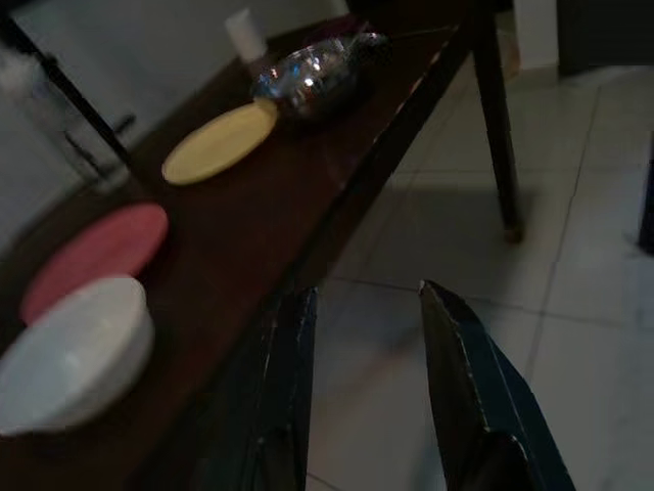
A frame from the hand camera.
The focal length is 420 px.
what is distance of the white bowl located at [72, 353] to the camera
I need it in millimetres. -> 381 mm
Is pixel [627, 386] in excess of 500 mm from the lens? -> yep
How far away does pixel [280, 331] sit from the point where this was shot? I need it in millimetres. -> 80 mm
